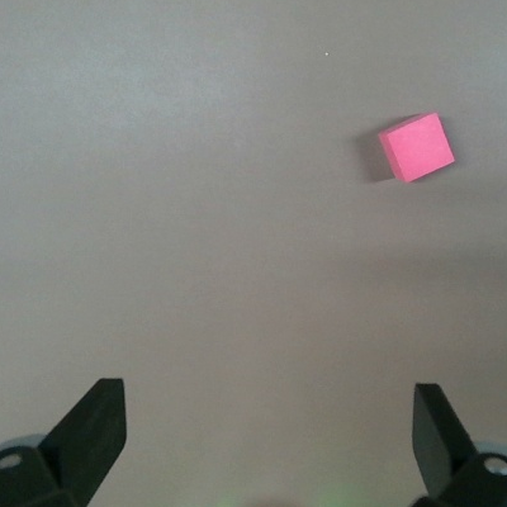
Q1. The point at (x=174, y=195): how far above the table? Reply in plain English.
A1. Its height is 0.0 in.

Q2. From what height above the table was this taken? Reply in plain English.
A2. It's 24.0 in up.

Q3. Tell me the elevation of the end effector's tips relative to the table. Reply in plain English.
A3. The drop is 18.1 in.

